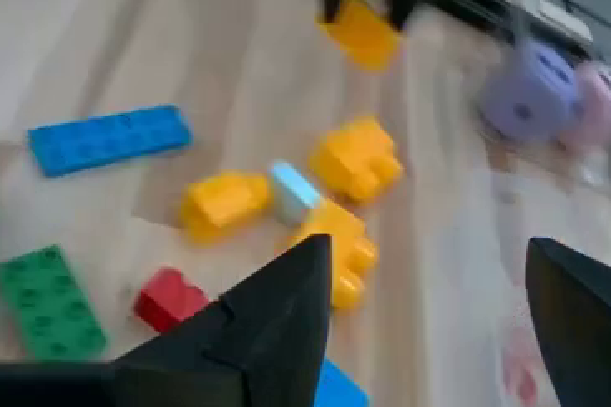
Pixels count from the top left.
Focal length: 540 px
Find the true width of the blue brick at pixel x=102, y=140. Roughly is fine.
About 3 centimeters.
How long is the blue brick at pixel x=102, y=140? Roughly is fine.
About 9 centimeters.
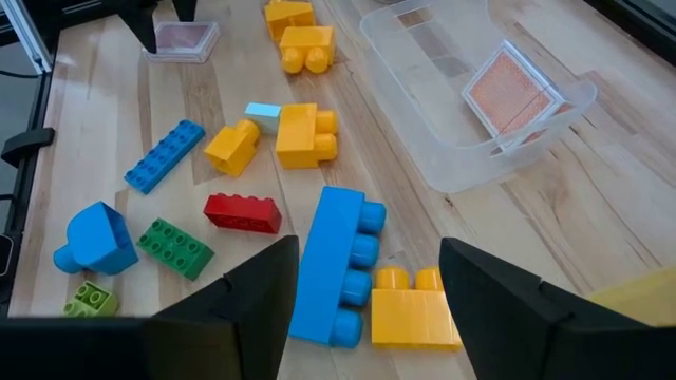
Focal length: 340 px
Find the true width of the yellow brick at pixel x=230, y=149. Roughly is fine.
About 4 centimeters.
How long is the long blue plastic brick at pixel x=174, y=146? Roughly is fine.
About 10 centimeters.
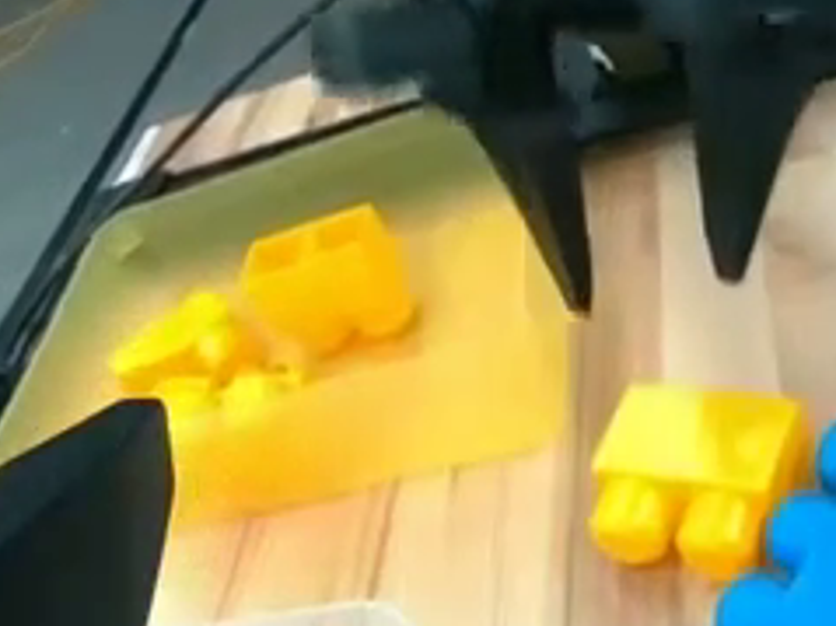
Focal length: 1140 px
Find the true width of the yellow plastic building brick at pixel x=708, y=449. Roughly is fine.
About 6 centimeters.
